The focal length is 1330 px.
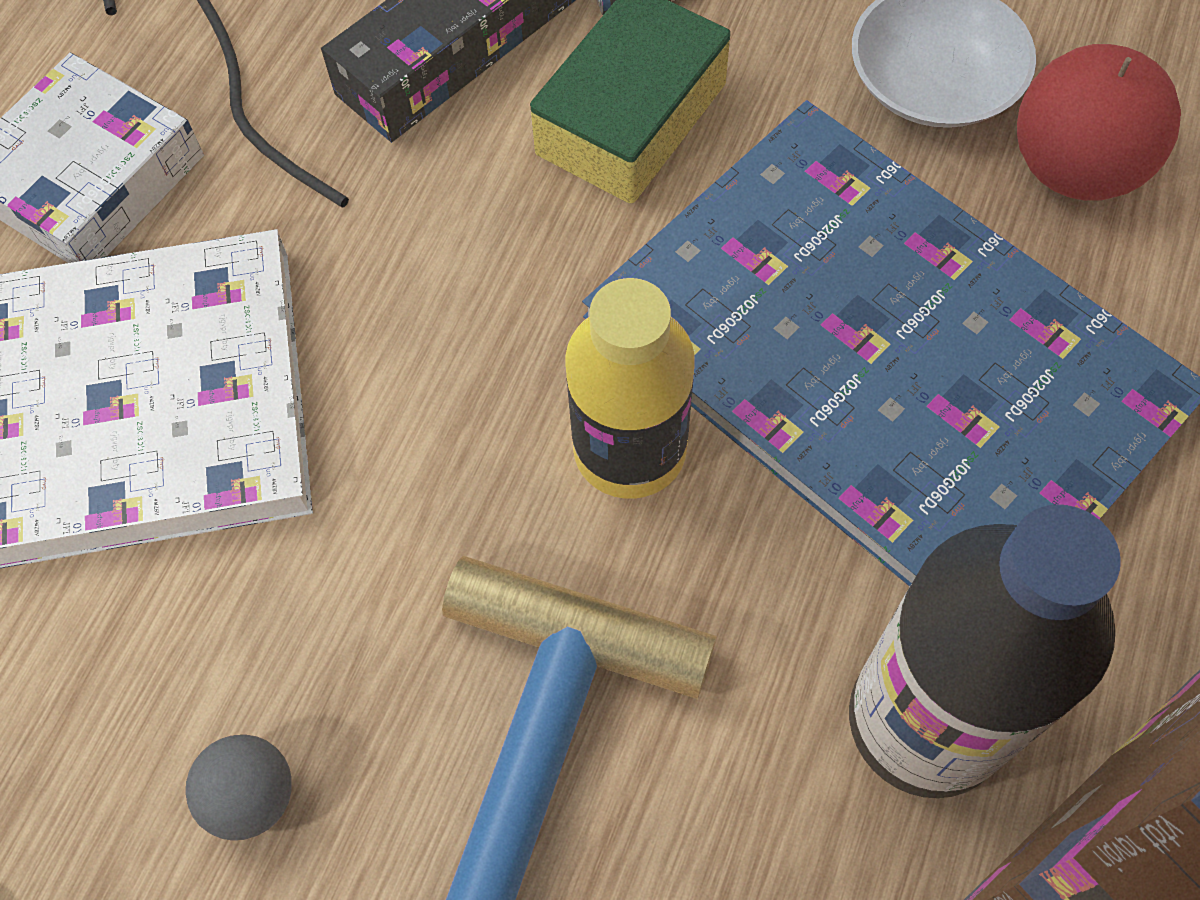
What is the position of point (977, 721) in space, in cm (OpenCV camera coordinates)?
(12.0, 8.6, 42.2)

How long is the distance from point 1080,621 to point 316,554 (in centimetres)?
32.4

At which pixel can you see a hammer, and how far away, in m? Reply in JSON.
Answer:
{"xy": [552, 700], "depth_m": 0.522}

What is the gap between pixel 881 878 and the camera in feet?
1.690

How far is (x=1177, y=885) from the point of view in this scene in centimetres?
31.3

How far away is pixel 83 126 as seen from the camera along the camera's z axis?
642 millimetres

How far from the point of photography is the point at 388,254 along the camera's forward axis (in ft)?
2.106

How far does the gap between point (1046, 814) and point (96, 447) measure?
0.424m

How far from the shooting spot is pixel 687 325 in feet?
1.985

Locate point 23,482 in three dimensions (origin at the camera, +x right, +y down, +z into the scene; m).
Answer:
(-0.248, 0.014, 0.571)

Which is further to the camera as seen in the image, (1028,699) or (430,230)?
(430,230)

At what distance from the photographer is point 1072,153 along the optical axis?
1.977 feet

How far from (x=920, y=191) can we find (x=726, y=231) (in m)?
0.096

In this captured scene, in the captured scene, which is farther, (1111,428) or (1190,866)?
(1111,428)

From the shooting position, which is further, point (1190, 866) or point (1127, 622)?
point (1127, 622)

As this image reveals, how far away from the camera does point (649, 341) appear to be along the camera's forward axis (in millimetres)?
486

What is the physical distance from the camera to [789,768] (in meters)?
0.534

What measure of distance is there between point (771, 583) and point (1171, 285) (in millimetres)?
245

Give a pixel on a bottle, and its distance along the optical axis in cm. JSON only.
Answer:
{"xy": [630, 390], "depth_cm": 50.5}
